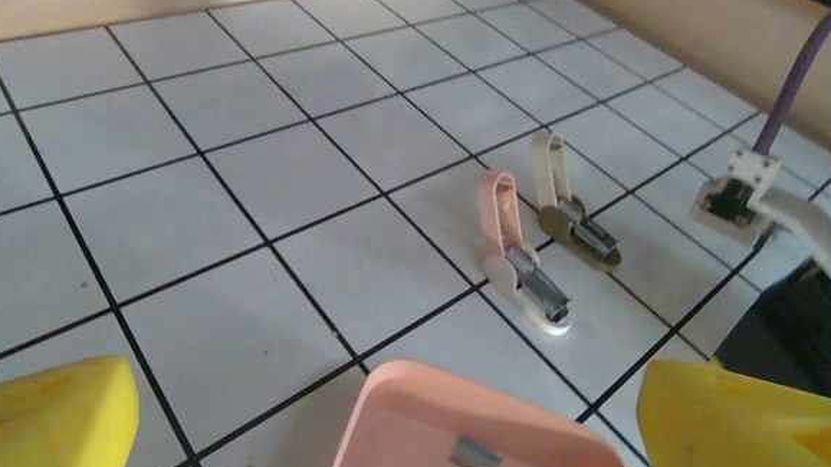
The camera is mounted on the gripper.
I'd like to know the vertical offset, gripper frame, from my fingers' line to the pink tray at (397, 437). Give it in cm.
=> You need 17.9 cm down.
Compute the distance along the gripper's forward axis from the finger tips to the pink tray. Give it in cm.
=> That'd be 13.7 cm.
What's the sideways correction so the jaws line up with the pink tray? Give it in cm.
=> About 0.7 cm to the right, I think.
